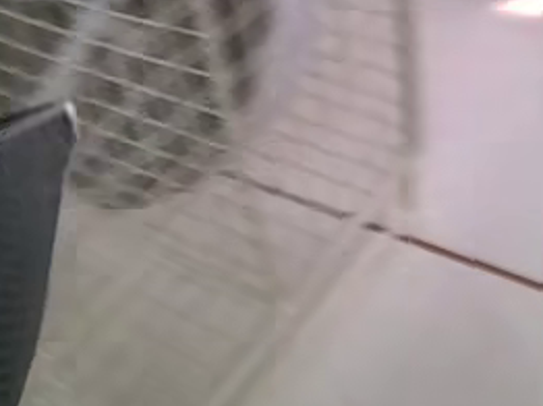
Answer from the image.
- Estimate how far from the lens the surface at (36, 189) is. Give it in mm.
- Roughly 92mm
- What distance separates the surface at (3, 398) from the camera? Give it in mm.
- Roughly 80mm
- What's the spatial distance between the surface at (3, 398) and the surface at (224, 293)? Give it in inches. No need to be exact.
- Roughly 9in
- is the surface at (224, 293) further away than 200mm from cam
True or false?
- True
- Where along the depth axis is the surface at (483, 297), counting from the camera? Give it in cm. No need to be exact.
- Roughly 29cm
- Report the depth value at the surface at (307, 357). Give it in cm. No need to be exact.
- Roughly 28cm
